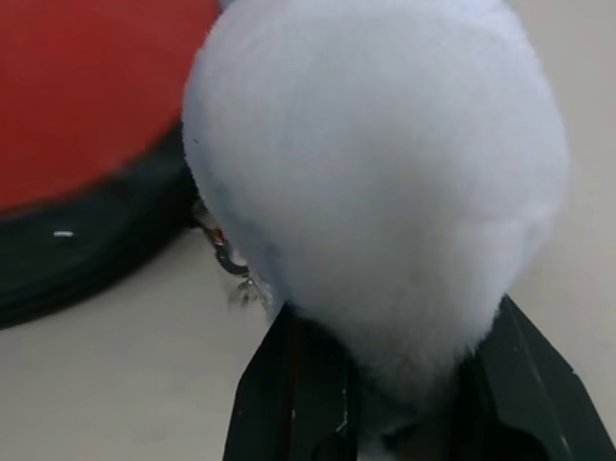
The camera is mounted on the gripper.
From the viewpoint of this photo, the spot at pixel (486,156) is 61 mm away.
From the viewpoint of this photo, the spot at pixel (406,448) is 70 mm away.
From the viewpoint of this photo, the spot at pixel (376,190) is 60 mm away.
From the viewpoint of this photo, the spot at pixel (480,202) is 61 mm away.
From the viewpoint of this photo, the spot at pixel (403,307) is 64 mm away.
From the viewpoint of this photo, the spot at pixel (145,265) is 176 mm away.
